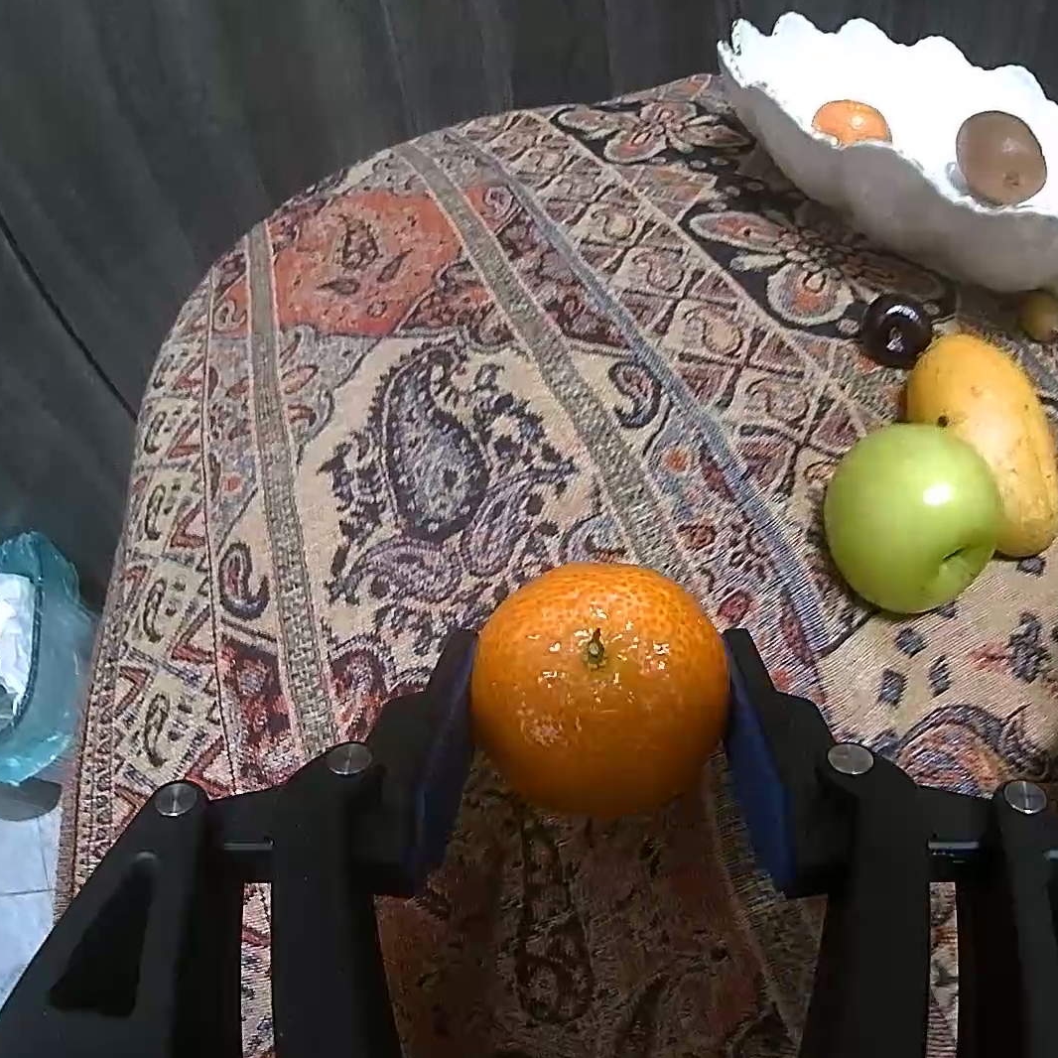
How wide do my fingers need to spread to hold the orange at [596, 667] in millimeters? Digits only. 42
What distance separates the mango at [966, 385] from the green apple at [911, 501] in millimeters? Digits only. 60
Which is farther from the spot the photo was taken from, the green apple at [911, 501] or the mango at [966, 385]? mango
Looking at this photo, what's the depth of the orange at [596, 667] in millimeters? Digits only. 90
